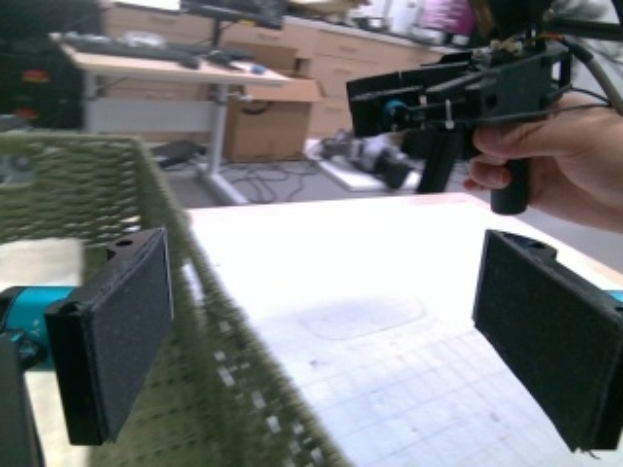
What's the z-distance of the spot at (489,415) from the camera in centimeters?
About 33.9 centimeters.
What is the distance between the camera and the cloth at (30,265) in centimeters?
About 32.3 centimeters.
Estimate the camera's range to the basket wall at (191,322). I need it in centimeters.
About 28.5 centimeters.
